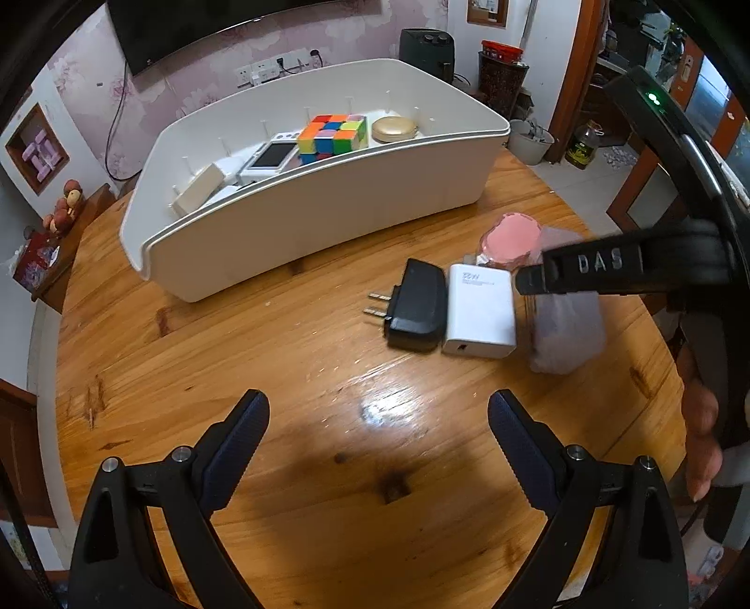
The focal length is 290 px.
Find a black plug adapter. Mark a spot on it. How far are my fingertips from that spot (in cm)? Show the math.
Where the fingertips would meet: pixel (375, 388), depth ≈ 13.1 cm
Black plug adapter: pixel (416, 305), depth ≈ 17.6 cm
Ahead = object depth - fingertip depth = 17.6 - 13.1 = 4.5 cm
Right of the fingertips ≈ 2.5 cm
Down from the fingertips ≈ -4.0 cm
Distance = sqrt(ahead^2 + right^2 + down^2) = sqrt(4.5^2 + 2.5^2 + (-4.0)^2) = 6.5 cm
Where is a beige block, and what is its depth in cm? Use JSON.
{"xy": [199, 187], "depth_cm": 22.8}
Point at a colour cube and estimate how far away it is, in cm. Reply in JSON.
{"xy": [334, 138], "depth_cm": 21.4}
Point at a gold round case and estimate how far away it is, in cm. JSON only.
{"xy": [395, 129], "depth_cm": 28.2}
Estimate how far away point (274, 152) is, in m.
0.26
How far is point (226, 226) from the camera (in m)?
0.16
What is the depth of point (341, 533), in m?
0.14
